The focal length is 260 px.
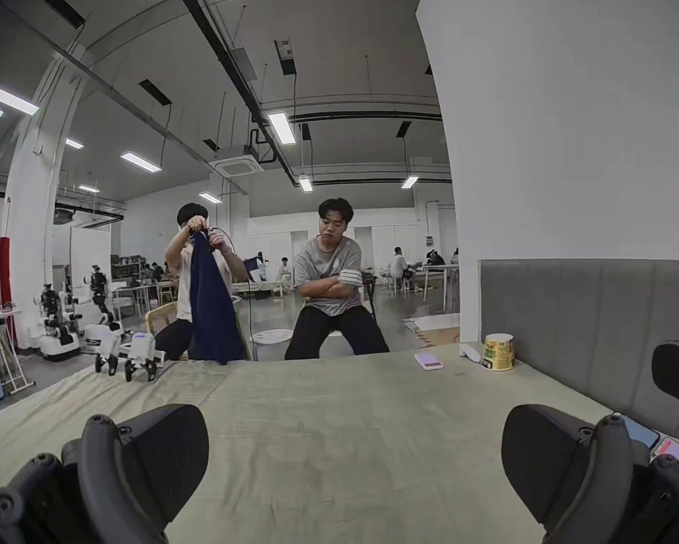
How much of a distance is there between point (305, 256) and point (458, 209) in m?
1.017

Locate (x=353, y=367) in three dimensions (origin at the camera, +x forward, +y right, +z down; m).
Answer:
(0.947, 0.051, 0.362)

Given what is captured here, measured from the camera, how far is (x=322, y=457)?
0.445 m

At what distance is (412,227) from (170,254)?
7.727m

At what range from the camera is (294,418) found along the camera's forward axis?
1.985ft

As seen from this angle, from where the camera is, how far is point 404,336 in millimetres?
3153

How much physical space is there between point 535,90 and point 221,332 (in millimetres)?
1619

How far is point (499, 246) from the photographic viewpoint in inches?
42.01

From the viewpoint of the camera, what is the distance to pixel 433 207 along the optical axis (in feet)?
26.841

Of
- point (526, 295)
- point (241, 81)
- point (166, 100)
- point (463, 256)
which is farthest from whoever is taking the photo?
point (166, 100)

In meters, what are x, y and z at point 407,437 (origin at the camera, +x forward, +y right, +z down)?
(0.485, 0.146, 0.366)

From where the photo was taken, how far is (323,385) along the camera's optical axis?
0.794m

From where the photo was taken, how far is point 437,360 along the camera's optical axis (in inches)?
36.13

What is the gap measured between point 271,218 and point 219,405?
837.2 cm

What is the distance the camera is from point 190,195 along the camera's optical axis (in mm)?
8424

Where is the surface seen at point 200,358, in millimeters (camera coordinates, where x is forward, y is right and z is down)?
(1089, -668, 400)

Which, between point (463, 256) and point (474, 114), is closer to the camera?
point (474, 114)

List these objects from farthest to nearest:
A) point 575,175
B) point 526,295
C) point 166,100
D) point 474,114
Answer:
point 166,100 > point 474,114 > point 526,295 > point 575,175

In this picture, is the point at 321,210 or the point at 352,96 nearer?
the point at 321,210

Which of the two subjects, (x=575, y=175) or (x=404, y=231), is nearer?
(x=575, y=175)

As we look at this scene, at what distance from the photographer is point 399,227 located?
814.3 cm

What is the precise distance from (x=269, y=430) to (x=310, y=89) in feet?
21.865

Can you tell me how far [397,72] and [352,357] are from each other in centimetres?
622.0
